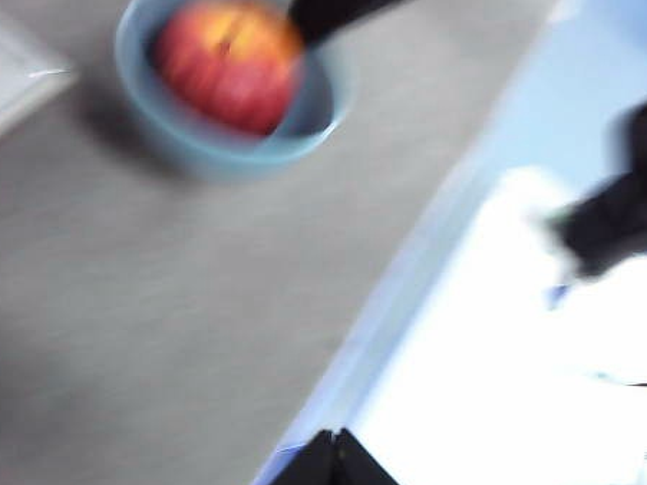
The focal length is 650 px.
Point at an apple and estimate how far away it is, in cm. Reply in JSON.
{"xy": [228, 52], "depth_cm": 37.5}
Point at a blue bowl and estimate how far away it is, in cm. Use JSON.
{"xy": [213, 152], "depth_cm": 36.7}
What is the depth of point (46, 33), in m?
0.417
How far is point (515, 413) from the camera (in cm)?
44.9
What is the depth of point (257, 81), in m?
0.380
